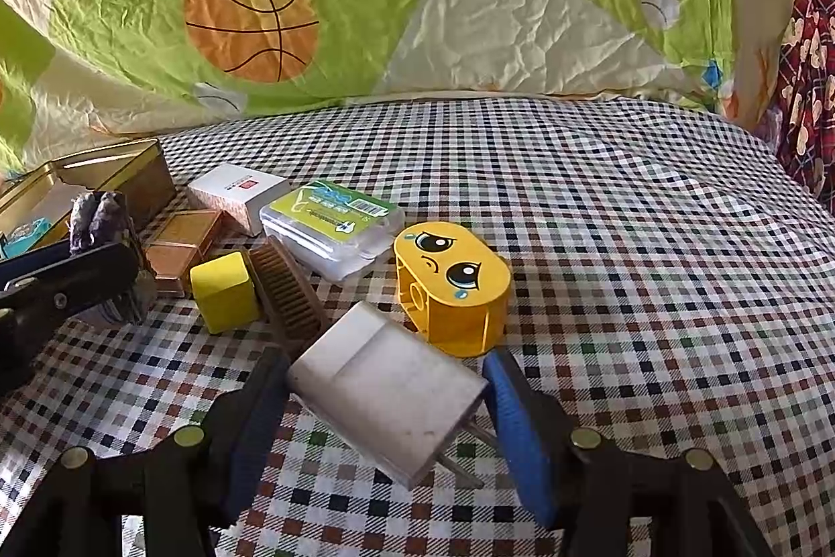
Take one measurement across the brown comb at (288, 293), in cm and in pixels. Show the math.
Actual span ≈ 2.5 cm
Endpoints: (263, 307), (309, 283)
Span in pixels = sqrt((309 - 263)^2 + (307 - 283)^2) = 52 px
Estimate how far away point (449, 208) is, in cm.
26.5
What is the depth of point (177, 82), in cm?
43.1
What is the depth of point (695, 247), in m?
0.206
